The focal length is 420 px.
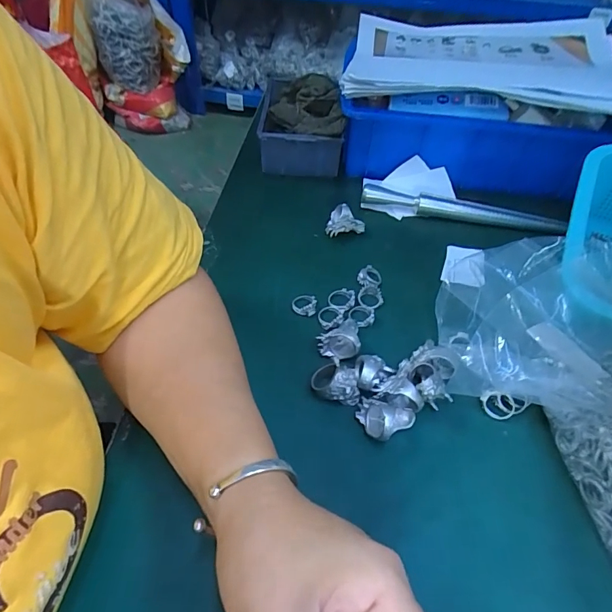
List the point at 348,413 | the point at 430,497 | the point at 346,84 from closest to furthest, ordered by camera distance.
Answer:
the point at 430,497 < the point at 348,413 < the point at 346,84

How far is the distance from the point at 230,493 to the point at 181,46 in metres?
2.639

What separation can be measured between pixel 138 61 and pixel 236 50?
0.653 meters

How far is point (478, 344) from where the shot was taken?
0.321 metres

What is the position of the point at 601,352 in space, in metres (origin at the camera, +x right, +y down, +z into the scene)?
(0.212, 0.034, 0.299)

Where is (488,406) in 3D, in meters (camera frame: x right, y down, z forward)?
(0.135, 0.075, 0.310)

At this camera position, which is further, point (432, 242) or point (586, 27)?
point (586, 27)

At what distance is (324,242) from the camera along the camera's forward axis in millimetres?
424

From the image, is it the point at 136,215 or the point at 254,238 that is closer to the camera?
the point at 136,215

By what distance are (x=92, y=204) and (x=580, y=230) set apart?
0.339 m

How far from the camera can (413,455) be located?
29.1cm

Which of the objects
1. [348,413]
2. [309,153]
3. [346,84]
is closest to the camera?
[348,413]

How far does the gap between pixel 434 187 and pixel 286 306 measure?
0.231m

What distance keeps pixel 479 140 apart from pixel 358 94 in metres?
0.139

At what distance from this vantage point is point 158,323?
0.258m

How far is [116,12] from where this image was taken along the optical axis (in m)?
2.134

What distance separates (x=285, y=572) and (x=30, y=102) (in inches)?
7.91

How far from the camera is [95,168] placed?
0.643 feet

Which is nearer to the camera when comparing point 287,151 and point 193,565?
point 193,565

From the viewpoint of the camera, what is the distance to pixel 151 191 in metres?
0.234

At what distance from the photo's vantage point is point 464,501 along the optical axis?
0.274m

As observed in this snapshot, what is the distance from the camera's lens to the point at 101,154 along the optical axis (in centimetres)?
20.3

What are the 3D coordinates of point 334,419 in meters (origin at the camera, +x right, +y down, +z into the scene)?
(0.021, 0.082, 0.303)
